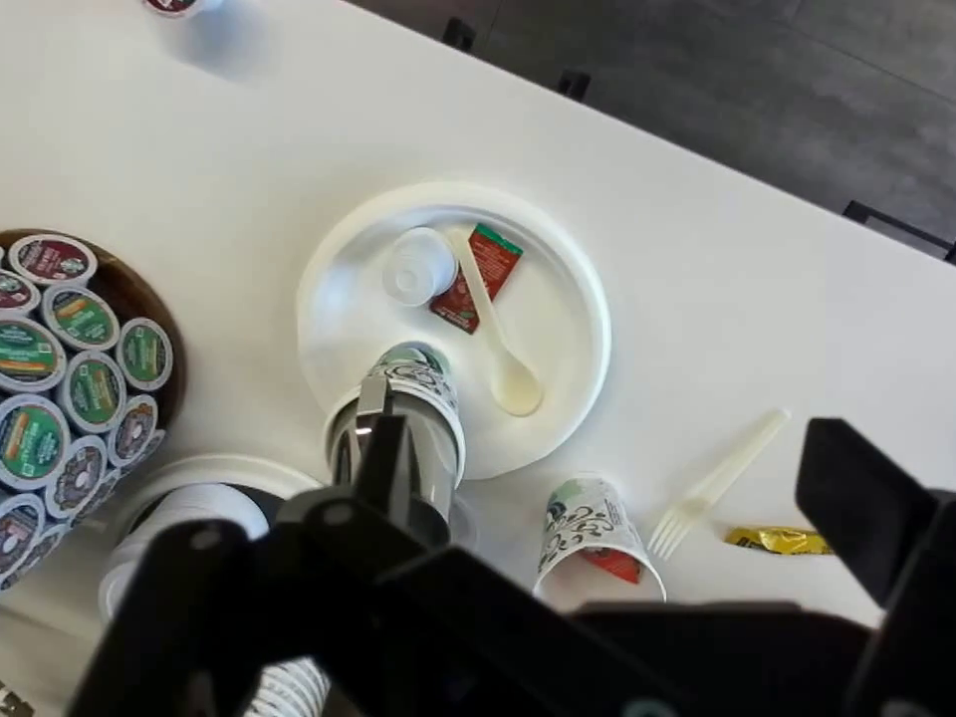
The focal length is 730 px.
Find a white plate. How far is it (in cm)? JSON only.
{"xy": [550, 302], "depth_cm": 52.3}
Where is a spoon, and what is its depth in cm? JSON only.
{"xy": [514, 381], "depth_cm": 54.1}
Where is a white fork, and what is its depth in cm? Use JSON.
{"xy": [682, 516], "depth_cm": 58.5}
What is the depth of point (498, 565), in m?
0.618
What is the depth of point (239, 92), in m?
0.486
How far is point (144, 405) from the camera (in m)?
0.499
